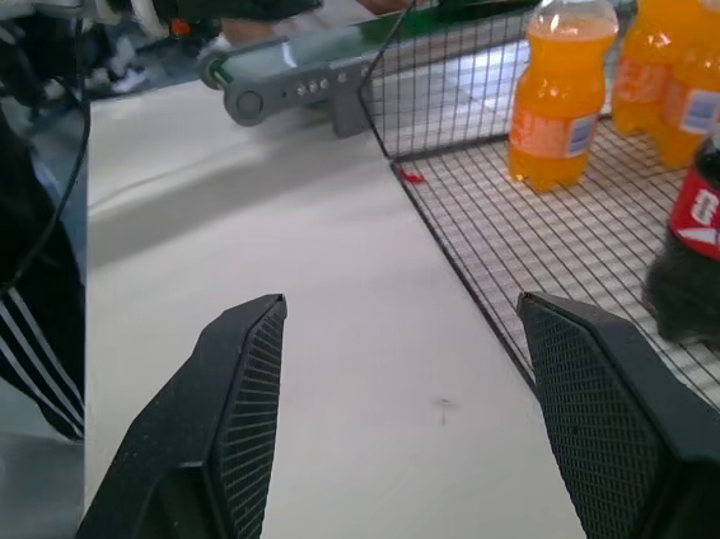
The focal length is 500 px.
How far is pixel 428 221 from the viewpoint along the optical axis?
0.38 m

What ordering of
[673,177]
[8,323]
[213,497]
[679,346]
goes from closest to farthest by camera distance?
[213,497]
[679,346]
[673,177]
[8,323]

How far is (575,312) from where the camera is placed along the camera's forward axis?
0.08 metres

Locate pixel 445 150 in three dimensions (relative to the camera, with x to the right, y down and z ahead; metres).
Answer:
(0.078, -0.107, 0.453)

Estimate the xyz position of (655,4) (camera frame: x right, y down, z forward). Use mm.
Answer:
(219, -196, 372)

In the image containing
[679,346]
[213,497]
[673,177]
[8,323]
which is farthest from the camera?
[8,323]

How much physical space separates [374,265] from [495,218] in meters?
0.10

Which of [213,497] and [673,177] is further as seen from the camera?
[673,177]

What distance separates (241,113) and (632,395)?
415 millimetres

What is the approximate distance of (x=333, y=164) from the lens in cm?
45.2

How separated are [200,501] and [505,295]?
281 mm

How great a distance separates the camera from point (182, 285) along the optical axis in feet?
1.14

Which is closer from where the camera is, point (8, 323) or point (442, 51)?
point (442, 51)

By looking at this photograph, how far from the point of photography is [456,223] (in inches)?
14.80

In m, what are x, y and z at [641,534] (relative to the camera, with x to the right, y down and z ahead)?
(0.036, 0.034, 0.063)

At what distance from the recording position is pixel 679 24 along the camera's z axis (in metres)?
0.37

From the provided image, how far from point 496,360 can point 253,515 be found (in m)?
0.23

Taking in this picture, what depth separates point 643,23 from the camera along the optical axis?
387 millimetres

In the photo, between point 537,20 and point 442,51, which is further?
point 442,51

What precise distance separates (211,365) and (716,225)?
24.7 centimetres

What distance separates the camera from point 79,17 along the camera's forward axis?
0.34 m

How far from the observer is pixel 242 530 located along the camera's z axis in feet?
0.22
